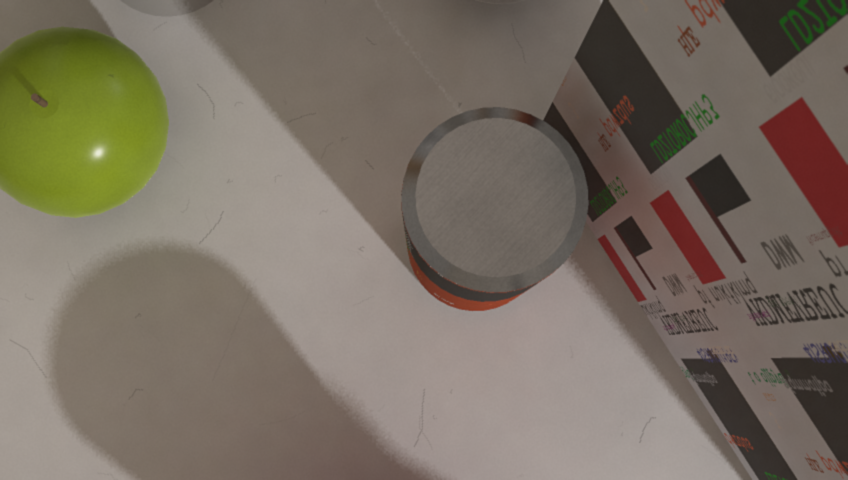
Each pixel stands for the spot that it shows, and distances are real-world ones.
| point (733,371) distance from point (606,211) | 74 mm |
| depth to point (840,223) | 229 mm |
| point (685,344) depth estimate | 423 mm |
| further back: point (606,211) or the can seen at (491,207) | point (606,211) |
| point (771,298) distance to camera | 297 mm |
